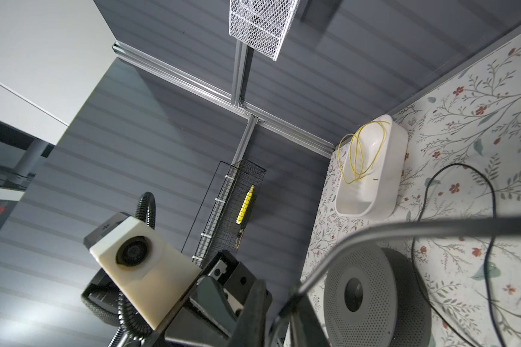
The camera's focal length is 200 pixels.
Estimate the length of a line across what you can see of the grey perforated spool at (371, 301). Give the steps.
Actual span ≈ 18.9 cm
Endpoints: (324, 301), (425, 301)
Span in the image = 425 - 324 = 101 px
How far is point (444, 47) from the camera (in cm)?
42.2
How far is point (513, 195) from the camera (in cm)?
26.5
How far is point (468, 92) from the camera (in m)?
0.374
